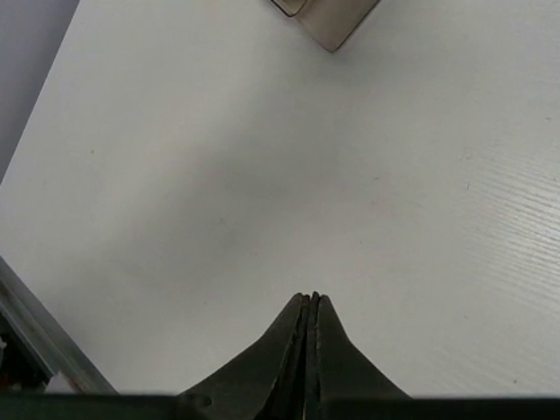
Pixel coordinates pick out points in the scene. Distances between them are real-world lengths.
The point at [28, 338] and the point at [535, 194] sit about 64.9 cm from each other.
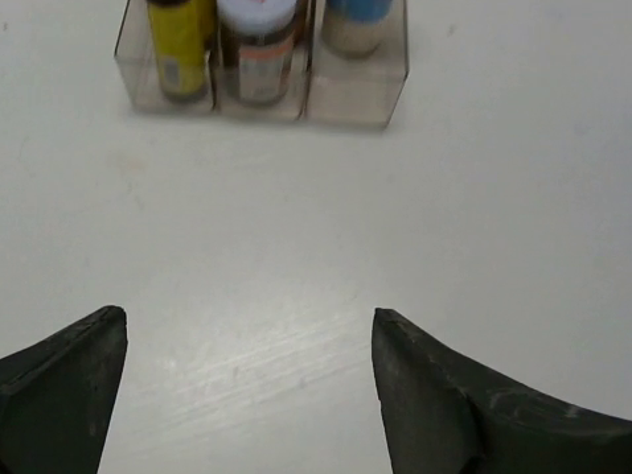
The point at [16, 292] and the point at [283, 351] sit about 21.0 cm from each other.
